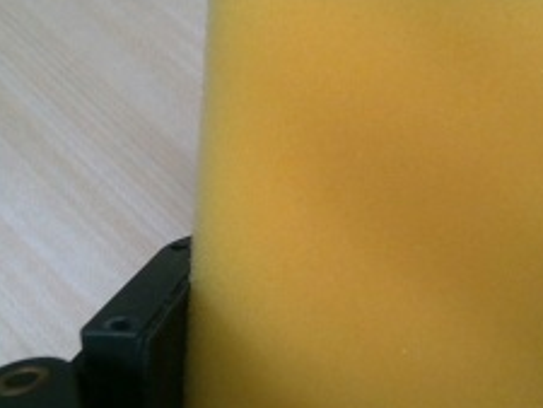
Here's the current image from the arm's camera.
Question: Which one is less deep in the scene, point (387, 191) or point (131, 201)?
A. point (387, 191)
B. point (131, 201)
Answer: A.

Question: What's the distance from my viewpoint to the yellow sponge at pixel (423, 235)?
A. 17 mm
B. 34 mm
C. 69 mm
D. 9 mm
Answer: C.

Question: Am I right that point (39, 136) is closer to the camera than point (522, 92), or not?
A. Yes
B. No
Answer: B.

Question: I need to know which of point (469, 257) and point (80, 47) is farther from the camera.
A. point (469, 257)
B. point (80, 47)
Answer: B.

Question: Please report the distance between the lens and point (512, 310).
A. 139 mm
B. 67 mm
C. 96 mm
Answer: B.

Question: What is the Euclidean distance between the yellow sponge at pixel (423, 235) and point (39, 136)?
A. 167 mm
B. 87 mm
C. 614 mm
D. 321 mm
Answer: A.

